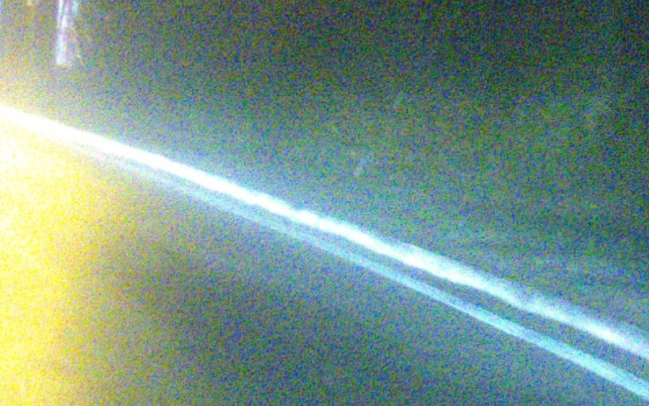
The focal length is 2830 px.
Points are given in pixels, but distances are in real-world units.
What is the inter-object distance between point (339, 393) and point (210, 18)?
2278 cm

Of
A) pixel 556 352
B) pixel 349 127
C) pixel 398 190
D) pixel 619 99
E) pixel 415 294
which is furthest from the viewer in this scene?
pixel 349 127

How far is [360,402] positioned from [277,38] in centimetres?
1815

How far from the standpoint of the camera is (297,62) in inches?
1204

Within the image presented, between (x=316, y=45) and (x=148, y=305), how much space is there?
40.6 ft

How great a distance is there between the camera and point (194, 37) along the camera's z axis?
1386 inches

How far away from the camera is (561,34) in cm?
2613

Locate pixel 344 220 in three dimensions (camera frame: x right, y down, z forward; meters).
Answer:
(0.15, 0.13, 21.62)

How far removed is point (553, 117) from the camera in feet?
85.8

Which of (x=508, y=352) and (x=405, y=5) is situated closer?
(x=508, y=352)

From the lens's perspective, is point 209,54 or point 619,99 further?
point 209,54

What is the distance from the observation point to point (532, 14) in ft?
85.2

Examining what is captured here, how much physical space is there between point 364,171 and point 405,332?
11563 mm

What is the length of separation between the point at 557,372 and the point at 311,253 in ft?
21.7

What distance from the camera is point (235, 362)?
13178 mm

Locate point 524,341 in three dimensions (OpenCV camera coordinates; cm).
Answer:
(99, 68, 1407)

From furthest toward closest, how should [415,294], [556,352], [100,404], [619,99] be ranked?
[619,99]
[415,294]
[556,352]
[100,404]

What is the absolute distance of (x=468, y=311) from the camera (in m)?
15.7

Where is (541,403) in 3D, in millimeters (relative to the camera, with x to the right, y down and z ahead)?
(908, 830, 11958)

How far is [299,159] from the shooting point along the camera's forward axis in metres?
28.1

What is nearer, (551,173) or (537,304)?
(537,304)

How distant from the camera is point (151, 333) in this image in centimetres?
1434

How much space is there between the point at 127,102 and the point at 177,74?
5697mm
